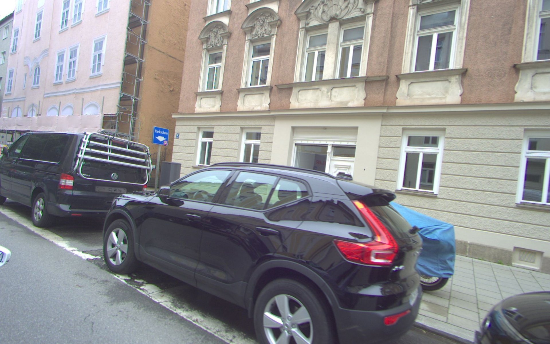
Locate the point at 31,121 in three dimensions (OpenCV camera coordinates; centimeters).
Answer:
(-1641, -377, 1895)

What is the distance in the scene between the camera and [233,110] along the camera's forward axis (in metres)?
12.0

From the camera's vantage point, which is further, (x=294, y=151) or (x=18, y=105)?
(x=18, y=105)

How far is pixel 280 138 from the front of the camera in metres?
10.6

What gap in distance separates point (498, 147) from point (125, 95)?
52.3 feet

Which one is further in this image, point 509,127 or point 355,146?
point 355,146

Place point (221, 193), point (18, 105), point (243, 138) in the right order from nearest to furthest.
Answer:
point (221, 193) → point (243, 138) → point (18, 105)

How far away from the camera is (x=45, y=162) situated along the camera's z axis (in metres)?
5.69

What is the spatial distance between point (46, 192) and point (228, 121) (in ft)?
24.8

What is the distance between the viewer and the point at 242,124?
1168cm

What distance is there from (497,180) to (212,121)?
1040 centimetres

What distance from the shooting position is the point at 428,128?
26.3 feet

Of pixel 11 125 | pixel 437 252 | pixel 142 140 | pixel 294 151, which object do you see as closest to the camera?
pixel 437 252

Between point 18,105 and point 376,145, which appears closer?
point 376,145

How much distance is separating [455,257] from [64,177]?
22.6 ft

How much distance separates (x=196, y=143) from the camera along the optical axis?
13.2 metres

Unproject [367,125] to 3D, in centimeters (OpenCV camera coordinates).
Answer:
(285, -163, 884)

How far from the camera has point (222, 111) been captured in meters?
12.4

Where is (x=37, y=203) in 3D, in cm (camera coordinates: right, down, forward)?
(-476, 46, 564)

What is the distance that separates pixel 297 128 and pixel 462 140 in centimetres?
515

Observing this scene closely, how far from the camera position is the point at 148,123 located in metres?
16.2

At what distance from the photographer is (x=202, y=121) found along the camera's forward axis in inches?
511

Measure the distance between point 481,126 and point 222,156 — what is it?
9.08m
